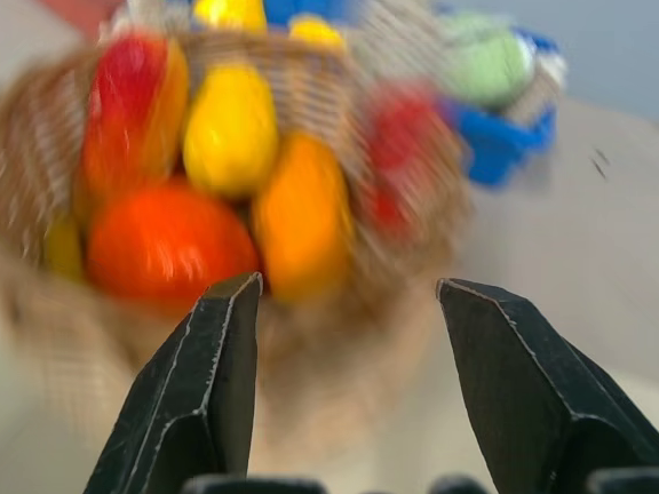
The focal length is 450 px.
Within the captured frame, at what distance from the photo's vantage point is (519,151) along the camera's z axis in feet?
1.145

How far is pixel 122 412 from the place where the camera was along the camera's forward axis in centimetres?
6.2

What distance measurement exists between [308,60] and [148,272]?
0.155m

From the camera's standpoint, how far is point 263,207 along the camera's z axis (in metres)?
0.219

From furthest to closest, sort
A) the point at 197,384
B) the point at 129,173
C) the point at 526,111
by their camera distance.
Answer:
the point at 526,111
the point at 129,173
the point at 197,384

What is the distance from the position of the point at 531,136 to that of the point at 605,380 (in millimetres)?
307

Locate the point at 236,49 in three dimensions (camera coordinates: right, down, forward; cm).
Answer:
(-5.2, -11.1, 25.1)

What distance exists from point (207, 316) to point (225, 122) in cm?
16.0

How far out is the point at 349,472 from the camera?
167 millimetres

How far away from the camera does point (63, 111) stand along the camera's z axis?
213 mm

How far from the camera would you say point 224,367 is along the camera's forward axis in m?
0.068

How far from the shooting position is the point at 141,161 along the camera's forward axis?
20.5 centimetres

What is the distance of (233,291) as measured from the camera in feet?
0.273

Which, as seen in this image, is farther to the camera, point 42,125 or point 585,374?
point 42,125

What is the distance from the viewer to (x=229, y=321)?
0.074 meters

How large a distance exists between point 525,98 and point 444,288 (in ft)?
0.997

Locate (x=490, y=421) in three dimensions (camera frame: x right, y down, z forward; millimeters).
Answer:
(28, 30, 80)

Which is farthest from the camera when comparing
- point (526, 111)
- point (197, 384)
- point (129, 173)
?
point (526, 111)

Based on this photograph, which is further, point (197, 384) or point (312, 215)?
point (312, 215)

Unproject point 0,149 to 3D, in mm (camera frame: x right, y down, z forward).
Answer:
(-140, -42, 186)

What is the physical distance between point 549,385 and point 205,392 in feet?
0.155

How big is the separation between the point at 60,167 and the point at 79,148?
0.044ft
